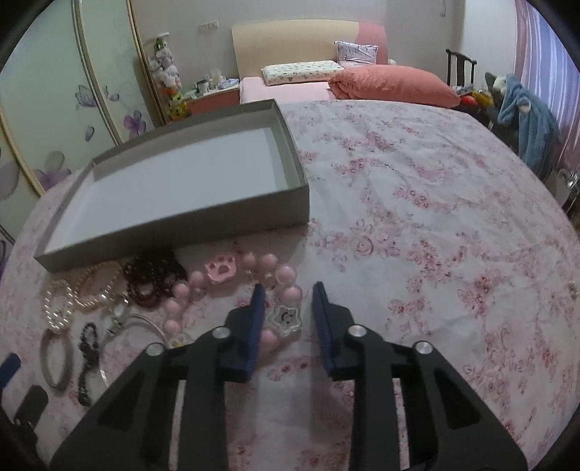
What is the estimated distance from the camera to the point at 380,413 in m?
0.042

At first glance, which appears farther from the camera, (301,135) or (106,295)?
(301,135)

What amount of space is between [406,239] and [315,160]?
0.118 metres

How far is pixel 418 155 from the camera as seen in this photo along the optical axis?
0.699 feet

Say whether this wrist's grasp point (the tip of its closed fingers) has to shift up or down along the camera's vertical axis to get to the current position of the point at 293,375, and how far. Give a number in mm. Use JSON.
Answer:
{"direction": "down", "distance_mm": 36}

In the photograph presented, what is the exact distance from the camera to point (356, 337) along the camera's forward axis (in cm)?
7.5

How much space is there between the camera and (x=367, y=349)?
2.67 inches

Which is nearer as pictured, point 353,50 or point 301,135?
point 301,135

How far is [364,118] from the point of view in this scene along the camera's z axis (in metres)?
0.278

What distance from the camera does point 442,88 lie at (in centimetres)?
79.8

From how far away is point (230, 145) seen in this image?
247 mm

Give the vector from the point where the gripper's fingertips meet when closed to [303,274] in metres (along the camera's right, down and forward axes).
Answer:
(0.008, -0.013, 0.008)

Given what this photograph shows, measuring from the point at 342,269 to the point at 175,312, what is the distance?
0.112m

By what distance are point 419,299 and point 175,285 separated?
6.23 inches

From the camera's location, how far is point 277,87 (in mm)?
1350

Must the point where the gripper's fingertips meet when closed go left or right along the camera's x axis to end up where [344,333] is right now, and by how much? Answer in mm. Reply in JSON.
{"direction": "right", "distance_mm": 21}

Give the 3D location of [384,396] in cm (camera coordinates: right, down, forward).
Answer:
(2.7, 4.6, 4.7)

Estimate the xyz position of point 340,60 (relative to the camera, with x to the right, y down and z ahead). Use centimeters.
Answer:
(46.1, -159.6, 151.2)

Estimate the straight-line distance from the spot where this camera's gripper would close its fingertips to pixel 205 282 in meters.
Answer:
0.057

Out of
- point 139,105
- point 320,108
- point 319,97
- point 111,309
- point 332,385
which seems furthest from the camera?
point 139,105

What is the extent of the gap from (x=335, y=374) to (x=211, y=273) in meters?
0.096

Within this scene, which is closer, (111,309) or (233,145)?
(111,309)

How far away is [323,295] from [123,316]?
14.2 cm

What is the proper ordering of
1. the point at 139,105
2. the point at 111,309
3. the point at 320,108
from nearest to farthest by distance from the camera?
the point at 111,309, the point at 320,108, the point at 139,105

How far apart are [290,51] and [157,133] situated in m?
1.952

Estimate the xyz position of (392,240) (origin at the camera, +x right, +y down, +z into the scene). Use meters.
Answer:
(0.073, 0.003, 0.146)

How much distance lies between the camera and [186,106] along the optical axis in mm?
1577
